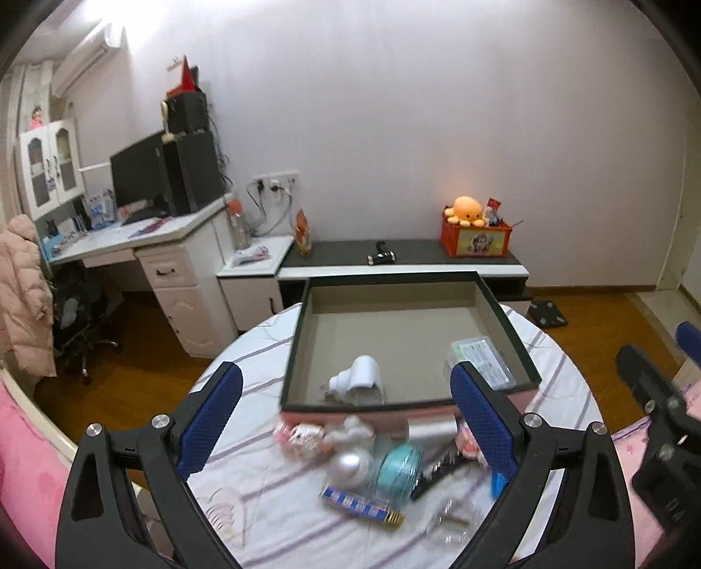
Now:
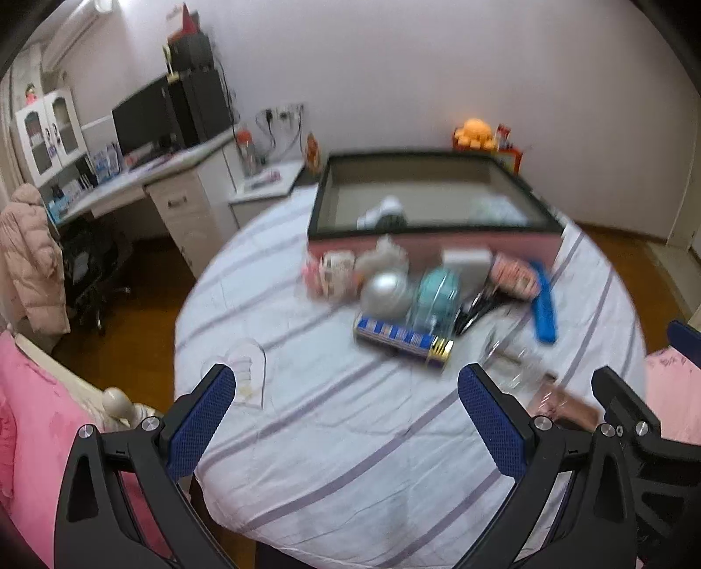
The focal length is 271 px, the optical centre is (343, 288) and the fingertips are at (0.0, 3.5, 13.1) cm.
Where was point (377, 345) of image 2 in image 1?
[340, 510]
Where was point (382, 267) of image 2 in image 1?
[348, 444]
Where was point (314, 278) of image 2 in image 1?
[286, 443]
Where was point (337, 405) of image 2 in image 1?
[305, 552]
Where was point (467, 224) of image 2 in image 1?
[435, 399]
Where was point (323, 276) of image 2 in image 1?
[294, 445]
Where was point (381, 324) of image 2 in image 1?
[344, 496]
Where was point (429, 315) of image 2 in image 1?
[387, 492]
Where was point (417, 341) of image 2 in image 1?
[373, 513]
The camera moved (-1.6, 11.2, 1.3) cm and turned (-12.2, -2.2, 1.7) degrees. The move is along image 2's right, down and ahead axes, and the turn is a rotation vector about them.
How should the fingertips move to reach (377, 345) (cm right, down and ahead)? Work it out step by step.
Match in image 1: (340, 510)
Lens distortion: too large to triangulate
Estimated depth ≈ 21.4 cm
Right of the camera = (x − centre x) × depth / focal length = (377 − 343) × 21.4 / 271 = 2.7 cm
Down from the camera = (y − centre y) × depth / focal length = (345 − 288) × 21.4 / 271 = 4.5 cm
From the fingertips = (right, down, depth) − fingertips = (2.7, 4.5, 21.4) − (0.0, 3.5, 13.1) = (2.7, 1.0, 8.3) cm
If I closed now, would that point be between the fingertips? no
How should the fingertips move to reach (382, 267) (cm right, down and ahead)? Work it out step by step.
Match in image 1: (348, 444)
Lens distortion: too large to triangulate
Estimated depth ≈ 23.1 cm
Right of the camera = (x − centre x) × depth / focal length = (382 − 343) × 23.1 / 271 = 3.3 cm
Down from the camera = (y − centre y) × depth / focal length = (267 − 288) × 23.1 / 271 = -1.8 cm
From the fingertips = (right, down, depth) − fingertips = (3.3, -1.8, 23.1) − (0.0, 3.5, 13.1) = (3.3, -5.3, 10.0) cm
If I closed now, would that point be between the fingertips? no
